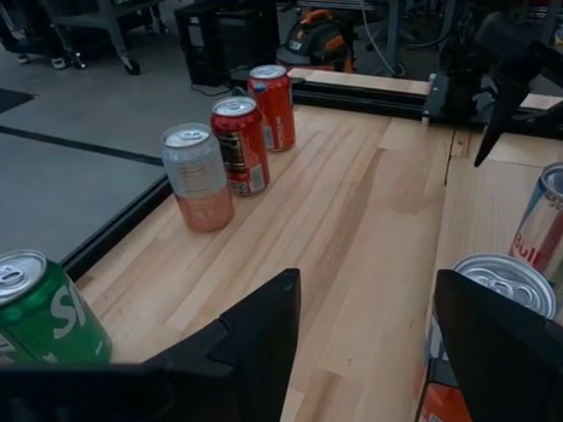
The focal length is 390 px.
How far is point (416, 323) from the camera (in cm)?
38.8
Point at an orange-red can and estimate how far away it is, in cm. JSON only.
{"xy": [270, 80], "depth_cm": 56.7}
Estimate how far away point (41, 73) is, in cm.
324.0
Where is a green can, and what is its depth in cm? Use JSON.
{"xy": [25, 312], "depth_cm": 27.2}
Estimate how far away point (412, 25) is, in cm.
353.2
